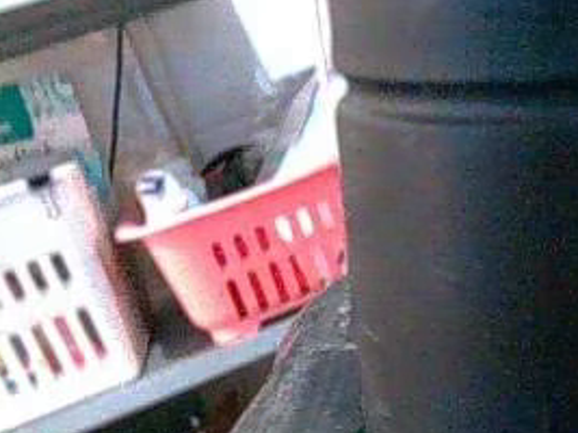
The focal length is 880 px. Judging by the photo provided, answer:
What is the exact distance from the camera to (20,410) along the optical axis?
2.670 feet

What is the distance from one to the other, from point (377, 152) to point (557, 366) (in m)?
0.02

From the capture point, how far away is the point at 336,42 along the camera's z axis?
0.197 feet

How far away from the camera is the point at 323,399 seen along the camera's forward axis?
6.7cm

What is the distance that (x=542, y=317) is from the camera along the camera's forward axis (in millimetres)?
52

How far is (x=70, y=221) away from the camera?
2.590ft

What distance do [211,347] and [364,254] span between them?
78.6 cm

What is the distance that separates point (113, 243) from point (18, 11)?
0.728ft

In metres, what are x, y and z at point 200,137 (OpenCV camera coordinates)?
(-0.115, -0.104, 1.207)

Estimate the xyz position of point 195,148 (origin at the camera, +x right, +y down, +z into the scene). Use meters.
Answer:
(-0.121, -0.090, 1.209)

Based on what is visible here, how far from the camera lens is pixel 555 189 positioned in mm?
52

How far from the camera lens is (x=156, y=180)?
0.78 meters

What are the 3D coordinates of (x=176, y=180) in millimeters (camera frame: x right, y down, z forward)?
(-96, -30, 794)

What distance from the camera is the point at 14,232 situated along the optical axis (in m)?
0.78

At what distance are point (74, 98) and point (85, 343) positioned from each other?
0.37 metres

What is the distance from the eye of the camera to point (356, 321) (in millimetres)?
61

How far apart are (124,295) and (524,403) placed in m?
0.82
